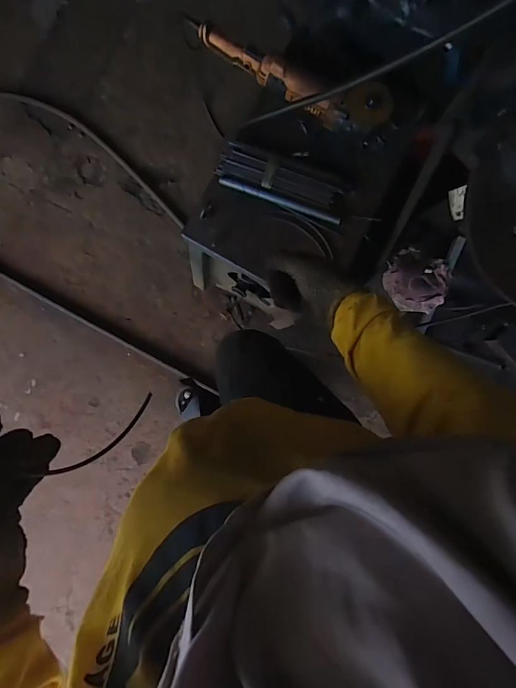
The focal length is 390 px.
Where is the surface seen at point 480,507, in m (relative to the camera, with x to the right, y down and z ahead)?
(0.104, 0.076, 0.182)

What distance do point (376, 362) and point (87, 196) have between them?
1154mm

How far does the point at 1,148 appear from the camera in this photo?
119.1 centimetres

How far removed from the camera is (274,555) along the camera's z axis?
0.703 ft

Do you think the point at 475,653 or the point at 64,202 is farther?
the point at 64,202

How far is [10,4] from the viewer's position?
123.0cm

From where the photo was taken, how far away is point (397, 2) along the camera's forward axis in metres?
0.494

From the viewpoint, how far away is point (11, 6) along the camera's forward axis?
48.44 inches

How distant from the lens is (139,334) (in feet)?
4.114

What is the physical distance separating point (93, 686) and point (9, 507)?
0.608 feet

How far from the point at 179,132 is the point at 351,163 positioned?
2.347ft

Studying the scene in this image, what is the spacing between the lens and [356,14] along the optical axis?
785 millimetres

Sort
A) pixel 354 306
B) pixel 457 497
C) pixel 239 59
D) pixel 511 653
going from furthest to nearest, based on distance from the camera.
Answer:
pixel 239 59 → pixel 354 306 → pixel 457 497 → pixel 511 653

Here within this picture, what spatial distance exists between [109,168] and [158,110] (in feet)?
0.805

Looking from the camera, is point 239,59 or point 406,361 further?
point 239,59

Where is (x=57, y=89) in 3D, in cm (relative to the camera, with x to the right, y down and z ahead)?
(-62.1, -78.4, 120.9)

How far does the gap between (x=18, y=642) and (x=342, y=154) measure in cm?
89.8

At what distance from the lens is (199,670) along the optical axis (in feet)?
0.554

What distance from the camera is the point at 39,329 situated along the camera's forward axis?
4.062 feet

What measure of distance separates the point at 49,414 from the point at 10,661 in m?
1.090

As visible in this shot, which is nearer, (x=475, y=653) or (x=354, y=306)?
(x=475, y=653)

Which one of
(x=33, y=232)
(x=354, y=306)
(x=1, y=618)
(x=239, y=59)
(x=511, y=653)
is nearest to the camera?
(x=511, y=653)

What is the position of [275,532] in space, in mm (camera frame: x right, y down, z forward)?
(10, 108, 225)
